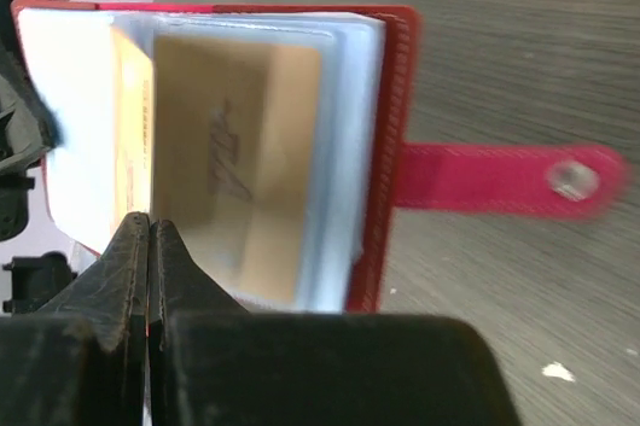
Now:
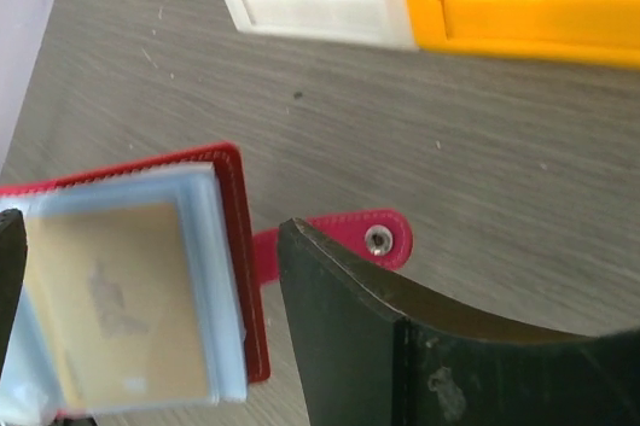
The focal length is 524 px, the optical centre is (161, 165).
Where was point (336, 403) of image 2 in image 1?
on the gripper
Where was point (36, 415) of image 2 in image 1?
moved
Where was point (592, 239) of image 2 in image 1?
out of view
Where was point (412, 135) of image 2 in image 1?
[499, 49]
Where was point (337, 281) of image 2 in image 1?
on the gripper
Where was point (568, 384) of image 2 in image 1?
on the gripper
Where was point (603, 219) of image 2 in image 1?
out of view
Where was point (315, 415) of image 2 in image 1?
on the gripper
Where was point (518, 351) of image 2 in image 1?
on the gripper
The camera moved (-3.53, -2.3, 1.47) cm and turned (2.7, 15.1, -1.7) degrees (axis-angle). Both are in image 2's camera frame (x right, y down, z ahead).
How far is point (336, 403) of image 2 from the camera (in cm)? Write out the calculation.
In image 1: it moves with the camera, so can't triangulate
Depth by eye ≈ 9.9 cm
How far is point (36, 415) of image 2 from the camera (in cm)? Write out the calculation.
In image 1: it moved, so can't triangulate
Depth by eye ≈ 19.3 cm
